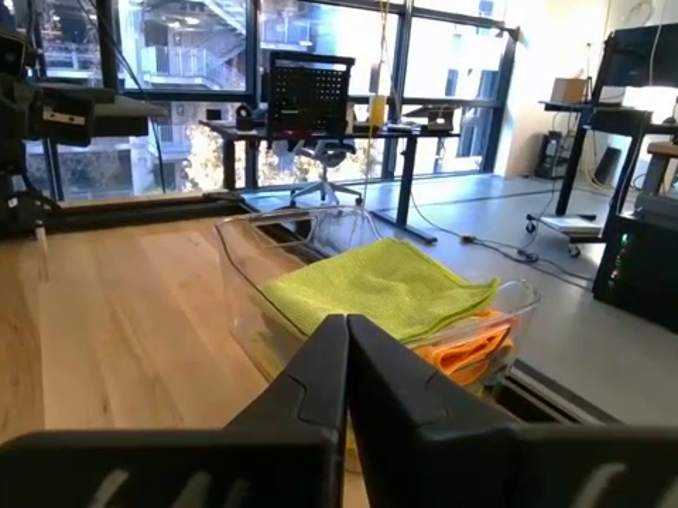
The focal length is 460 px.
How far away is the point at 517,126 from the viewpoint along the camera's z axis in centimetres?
527.9

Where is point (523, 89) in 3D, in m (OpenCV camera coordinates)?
(2.004, -1.802, 5.185)

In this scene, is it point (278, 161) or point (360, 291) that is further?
point (278, 161)

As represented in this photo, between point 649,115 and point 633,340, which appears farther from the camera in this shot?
point 649,115

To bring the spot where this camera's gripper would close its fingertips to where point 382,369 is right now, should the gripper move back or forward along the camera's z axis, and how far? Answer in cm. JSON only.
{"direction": "back", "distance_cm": 3.2}

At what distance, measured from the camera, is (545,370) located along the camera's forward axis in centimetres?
208.0

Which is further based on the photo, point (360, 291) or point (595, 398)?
point (595, 398)

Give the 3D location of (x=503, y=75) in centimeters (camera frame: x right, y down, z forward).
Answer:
(180.8, -197.8, 522.7)

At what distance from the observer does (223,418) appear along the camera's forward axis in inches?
13.03

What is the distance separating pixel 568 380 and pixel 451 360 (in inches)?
78.99

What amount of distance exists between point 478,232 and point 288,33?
2.257m

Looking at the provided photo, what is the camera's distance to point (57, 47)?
110.28 inches

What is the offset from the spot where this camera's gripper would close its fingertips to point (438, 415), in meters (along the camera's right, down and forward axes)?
(0.011, 0.003, -0.047)

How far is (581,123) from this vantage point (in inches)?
139.39

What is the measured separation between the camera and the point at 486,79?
16.921 feet

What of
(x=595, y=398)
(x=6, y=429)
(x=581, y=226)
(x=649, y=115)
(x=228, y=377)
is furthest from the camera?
(x=581, y=226)

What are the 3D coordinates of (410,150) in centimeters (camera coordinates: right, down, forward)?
(53.3, -78.9, 355.1)

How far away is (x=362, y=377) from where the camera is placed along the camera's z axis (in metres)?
0.085

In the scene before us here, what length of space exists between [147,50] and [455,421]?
380.9 centimetres

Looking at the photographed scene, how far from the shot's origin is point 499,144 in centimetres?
549.3

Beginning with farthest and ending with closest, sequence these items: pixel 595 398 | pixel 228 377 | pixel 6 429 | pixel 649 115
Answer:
pixel 649 115 → pixel 595 398 → pixel 228 377 → pixel 6 429

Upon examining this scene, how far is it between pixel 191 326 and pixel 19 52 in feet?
1.215

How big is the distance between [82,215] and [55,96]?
0.242m

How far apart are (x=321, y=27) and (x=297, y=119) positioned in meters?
1.832

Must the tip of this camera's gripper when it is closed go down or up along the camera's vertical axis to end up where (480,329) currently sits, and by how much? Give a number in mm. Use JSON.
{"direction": "down", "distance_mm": 29}

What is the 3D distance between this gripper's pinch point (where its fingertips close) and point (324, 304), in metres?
0.241

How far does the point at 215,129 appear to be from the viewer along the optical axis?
2.677m
